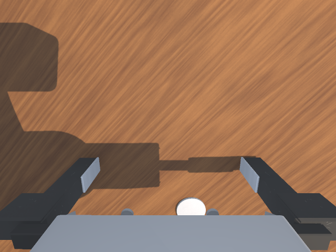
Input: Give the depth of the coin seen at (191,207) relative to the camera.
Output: ~6.1 inches
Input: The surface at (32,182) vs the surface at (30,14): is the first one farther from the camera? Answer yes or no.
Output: Yes
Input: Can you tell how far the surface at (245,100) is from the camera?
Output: ~5.2 inches
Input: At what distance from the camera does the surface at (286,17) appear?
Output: ~4.6 inches
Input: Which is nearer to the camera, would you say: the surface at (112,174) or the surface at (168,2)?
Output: The surface at (168,2)
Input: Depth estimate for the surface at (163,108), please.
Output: ~5.3 inches
